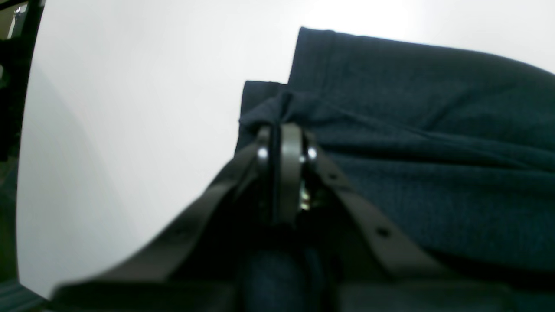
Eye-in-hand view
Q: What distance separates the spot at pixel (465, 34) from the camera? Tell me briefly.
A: Depth: 5.2 inches.
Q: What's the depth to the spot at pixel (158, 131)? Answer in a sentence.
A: The spot at pixel (158, 131) sits about 7.0 inches away.
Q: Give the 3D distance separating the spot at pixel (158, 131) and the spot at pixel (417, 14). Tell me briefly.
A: roughly 7.5 inches
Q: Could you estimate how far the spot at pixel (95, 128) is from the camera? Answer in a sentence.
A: Its depth is about 7.6 inches.
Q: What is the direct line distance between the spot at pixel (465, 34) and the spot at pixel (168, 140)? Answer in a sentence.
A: The distance is about 8.0 inches.
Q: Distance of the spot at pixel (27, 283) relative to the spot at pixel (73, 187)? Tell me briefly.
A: Just about 3.9 inches.
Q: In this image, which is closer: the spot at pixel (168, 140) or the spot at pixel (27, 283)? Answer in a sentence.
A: The closer one is the spot at pixel (168, 140).
